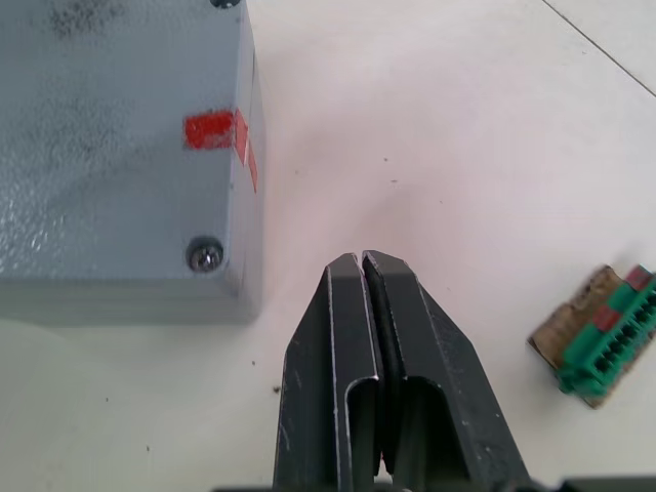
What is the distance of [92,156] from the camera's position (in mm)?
91

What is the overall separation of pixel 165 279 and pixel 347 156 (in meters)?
0.096

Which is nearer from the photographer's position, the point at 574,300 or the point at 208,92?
the point at 208,92

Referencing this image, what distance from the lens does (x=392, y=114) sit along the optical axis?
0.550ft

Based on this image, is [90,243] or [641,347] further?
[641,347]

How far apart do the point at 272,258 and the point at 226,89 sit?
58 millimetres

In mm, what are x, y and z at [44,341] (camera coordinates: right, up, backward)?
(-90, -32, -126)

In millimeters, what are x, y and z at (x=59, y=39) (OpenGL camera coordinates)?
(-68, 52, -100)

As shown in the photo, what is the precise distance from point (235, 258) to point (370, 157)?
3.39 inches

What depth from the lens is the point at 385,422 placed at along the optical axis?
0.063 metres

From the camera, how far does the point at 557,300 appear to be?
141 millimetres

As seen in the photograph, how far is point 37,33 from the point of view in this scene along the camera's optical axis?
0.100m

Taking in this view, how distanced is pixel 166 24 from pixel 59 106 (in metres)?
0.034

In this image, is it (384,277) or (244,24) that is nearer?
(384,277)

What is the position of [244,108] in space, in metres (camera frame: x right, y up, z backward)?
(-0.023, 0.037, -0.109)

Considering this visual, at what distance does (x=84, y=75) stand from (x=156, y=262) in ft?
0.177

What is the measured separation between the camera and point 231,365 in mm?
124

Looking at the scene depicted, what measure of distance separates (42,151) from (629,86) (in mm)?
232

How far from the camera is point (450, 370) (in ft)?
0.198

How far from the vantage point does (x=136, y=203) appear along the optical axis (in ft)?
0.287

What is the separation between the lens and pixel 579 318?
5.39 inches
